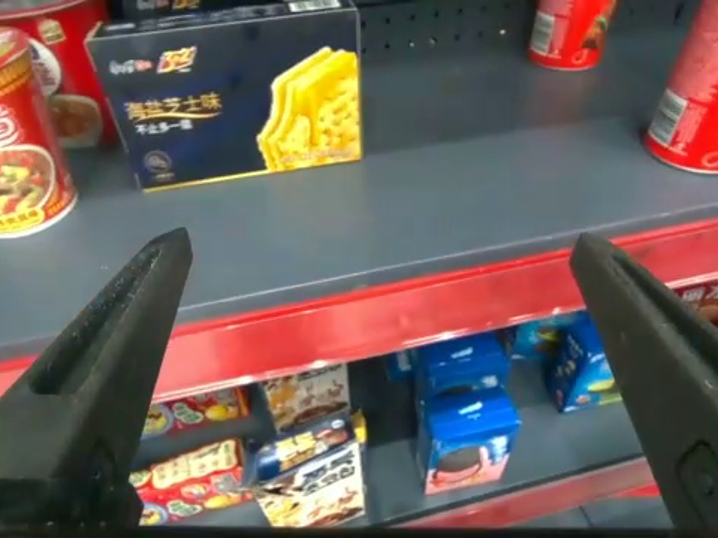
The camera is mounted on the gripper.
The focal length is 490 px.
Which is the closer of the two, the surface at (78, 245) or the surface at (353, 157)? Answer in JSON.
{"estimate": "surface at (78, 245)"}
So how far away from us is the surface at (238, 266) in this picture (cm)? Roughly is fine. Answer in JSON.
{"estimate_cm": 29}
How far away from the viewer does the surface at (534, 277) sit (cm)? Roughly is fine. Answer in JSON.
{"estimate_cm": 29}
